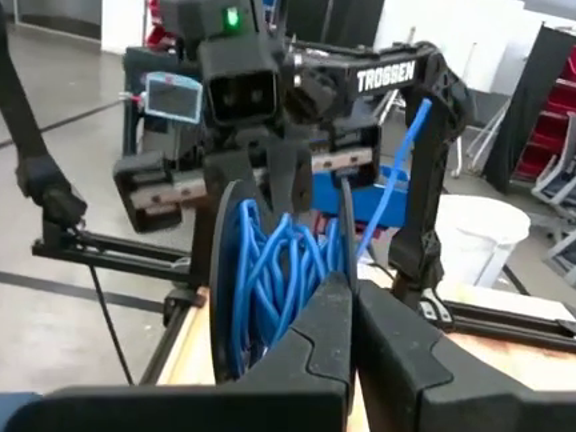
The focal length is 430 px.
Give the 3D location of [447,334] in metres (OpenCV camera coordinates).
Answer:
(0.283, 0.209, 0.747)

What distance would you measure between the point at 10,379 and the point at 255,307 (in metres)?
1.62

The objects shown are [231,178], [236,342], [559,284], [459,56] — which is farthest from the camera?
[459,56]

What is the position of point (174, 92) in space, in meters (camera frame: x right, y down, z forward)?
(-0.591, -0.643, 2.286)

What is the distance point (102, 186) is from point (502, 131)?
380.9 cm

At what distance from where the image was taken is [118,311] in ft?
5.77

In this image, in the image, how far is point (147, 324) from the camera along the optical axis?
1.73 metres

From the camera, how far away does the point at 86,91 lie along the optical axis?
4499 millimetres

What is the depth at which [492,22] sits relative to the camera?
14.397ft

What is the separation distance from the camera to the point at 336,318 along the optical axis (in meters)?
0.08

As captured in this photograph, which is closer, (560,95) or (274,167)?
(274,167)

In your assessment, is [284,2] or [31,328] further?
[284,2]

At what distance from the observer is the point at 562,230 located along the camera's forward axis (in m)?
3.29

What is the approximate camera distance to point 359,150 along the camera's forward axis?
1.086 ft

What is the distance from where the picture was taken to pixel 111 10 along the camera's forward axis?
5.41 metres

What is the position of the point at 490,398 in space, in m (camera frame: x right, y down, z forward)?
(0.019, 0.017, 0.040)

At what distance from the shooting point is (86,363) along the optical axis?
150.1 centimetres

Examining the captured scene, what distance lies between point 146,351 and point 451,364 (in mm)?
1692

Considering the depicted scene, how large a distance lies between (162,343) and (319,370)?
0.59 metres

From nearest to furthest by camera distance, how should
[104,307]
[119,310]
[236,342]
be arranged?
[236,342], [104,307], [119,310]

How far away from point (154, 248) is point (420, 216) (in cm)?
46.5

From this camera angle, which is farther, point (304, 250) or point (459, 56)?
point (459, 56)

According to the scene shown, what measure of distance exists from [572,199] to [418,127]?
10.836 feet
